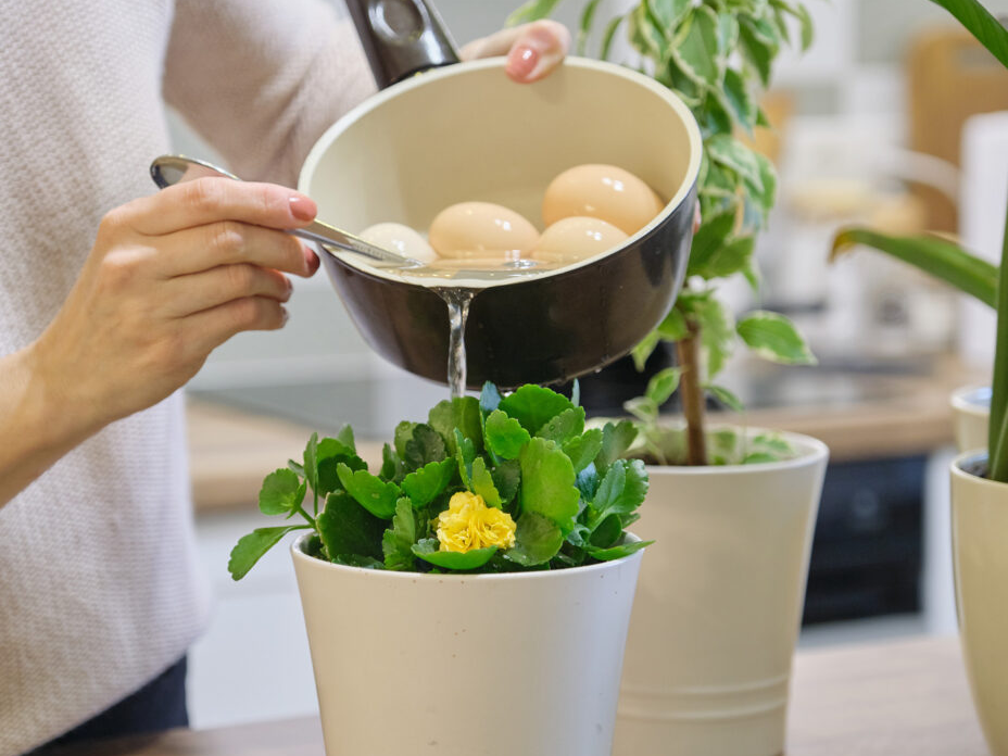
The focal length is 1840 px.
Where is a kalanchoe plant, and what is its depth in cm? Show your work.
Location: (465, 490)
Edges: (235, 546), (642, 474)
Size in pixels = √((642 - 235)² + (546 - 474)²) = 413 px
Actual size ≈ 16.1 cm
Depth = focal length · actual size / size in pixels = 1840 · 16.1 / 413 = 71.7 cm
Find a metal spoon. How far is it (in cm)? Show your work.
Location: (311, 231)
Edges: (155, 159), (421, 265)
Size in pixels = √((421 - 155)² + (265 - 159)²) = 286 px
Actual size ≈ 12.3 cm
Depth = focal length · actual size / size in pixels = 1840 · 12.3 / 286 = 79.1 cm
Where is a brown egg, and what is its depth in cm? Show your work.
Location: (601, 198)
Edges: (545, 192), (664, 203)
Size in pixels = √((664 - 545)² + (203 - 192)²) = 120 px
Actual size ≈ 5.5 cm
Depth = focal length · actual size / size in pixels = 1840 · 5.5 / 120 = 84.3 cm
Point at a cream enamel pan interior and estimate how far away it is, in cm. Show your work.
Location: (512, 172)
Edges: (299, 185), (692, 212)
Size in pixels = √((692 - 299)² + (212 - 185)²) = 394 px
Actual size ≈ 18.5 cm
Depth = focal length · actual size / size in pixels = 1840 · 18.5 / 394 = 86.4 cm
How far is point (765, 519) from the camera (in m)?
0.846
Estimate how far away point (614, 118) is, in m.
0.880
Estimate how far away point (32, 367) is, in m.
0.827
